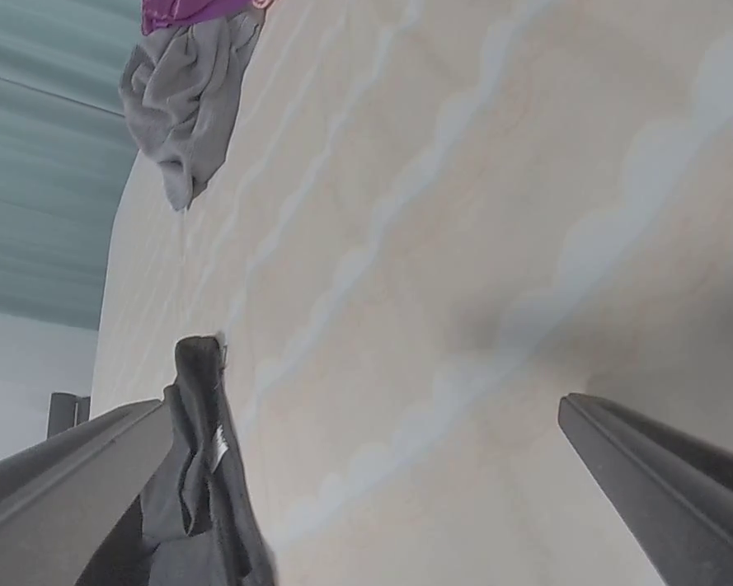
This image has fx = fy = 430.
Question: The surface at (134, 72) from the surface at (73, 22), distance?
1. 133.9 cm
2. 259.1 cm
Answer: 1

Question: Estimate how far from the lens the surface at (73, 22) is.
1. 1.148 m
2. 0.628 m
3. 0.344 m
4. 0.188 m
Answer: 1

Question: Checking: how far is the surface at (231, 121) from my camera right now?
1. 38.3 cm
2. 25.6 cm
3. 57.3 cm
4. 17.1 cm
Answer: 1

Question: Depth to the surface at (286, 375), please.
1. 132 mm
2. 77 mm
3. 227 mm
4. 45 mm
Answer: 3

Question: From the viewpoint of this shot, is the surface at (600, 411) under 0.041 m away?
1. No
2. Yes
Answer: 1

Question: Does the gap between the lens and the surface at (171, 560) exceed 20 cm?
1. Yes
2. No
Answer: 1

